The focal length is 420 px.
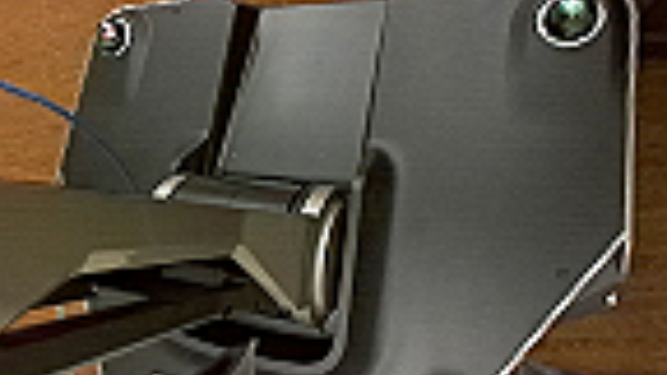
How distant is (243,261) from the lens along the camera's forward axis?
10.68 inches

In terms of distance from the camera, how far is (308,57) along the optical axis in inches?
19.53

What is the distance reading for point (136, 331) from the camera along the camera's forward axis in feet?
0.688

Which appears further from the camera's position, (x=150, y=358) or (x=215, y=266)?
(x=150, y=358)

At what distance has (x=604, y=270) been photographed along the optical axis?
36.6 centimetres

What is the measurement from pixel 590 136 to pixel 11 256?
0.418 m

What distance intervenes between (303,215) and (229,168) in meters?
0.200

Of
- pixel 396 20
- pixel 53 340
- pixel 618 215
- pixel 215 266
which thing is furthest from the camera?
pixel 396 20

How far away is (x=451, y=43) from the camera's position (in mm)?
422

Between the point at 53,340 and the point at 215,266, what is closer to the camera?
the point at 53,340

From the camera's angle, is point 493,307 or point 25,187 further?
point 493,307

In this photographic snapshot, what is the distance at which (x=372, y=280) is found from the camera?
0.399 metres

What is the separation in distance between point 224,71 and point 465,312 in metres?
0.380

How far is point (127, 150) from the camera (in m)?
0.525

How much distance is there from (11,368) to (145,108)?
16.40 inches

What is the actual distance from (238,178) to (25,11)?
0.928 m

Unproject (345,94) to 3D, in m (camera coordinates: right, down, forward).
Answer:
(0.013, -0.105, 0.471)

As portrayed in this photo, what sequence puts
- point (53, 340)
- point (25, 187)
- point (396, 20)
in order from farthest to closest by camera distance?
point (396, 20) > point (53, 340) > point (25, 187)

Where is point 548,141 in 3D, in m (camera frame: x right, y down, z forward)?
(0.198, -0.043, 0.389)

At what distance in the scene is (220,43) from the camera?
1.674ft

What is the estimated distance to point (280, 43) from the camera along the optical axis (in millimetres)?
515

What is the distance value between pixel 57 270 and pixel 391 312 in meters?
0.296

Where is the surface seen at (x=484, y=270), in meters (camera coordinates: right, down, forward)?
(0.139, 0.077, 0.391)
